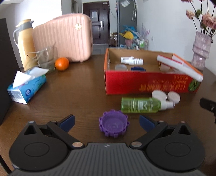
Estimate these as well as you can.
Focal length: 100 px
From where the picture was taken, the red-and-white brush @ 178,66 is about 25 cm away.
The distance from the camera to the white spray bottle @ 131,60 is 41 cm.
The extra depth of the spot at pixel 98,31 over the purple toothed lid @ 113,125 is 383 cm.
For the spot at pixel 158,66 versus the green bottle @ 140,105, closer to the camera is the green bottle @ 140,105.
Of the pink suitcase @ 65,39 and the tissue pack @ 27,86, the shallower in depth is the tissue pack.
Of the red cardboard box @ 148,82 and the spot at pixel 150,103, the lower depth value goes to the spot at pixel 150,103.
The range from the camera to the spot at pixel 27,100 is 24 cm.
